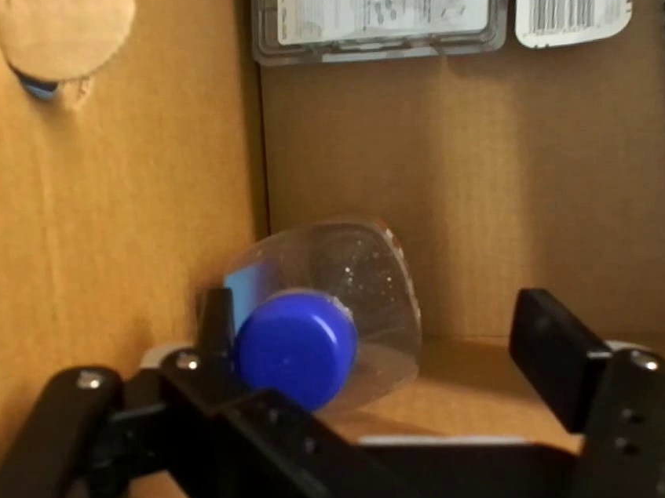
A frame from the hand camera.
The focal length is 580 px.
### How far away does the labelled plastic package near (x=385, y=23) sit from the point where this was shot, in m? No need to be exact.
Its depth is about 0.29 m.

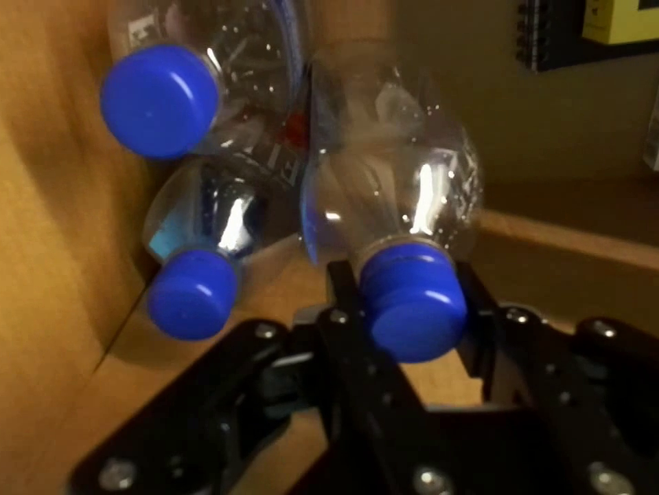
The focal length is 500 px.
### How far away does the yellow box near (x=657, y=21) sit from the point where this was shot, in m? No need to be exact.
Its depth is about 0.25 m.

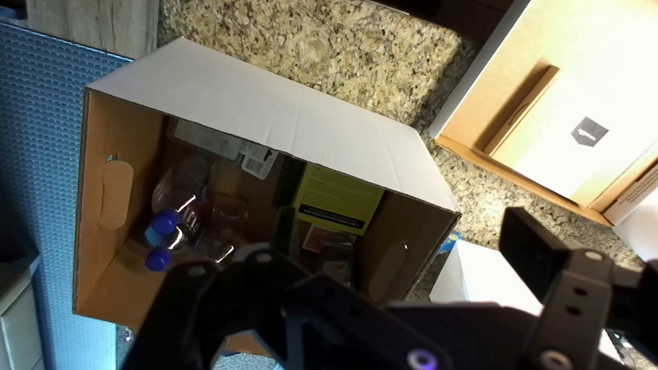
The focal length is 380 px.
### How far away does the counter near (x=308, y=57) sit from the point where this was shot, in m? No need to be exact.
Its depth is about 0.57 m.

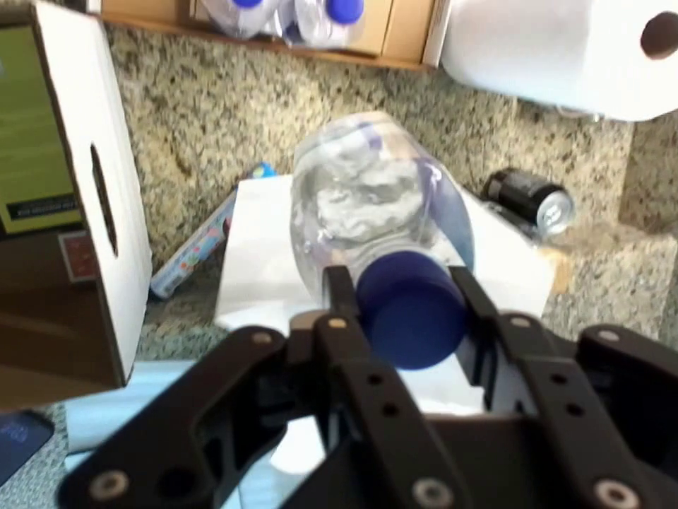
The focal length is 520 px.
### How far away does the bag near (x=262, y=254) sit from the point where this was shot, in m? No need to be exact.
Its depth is about 0.45 m.

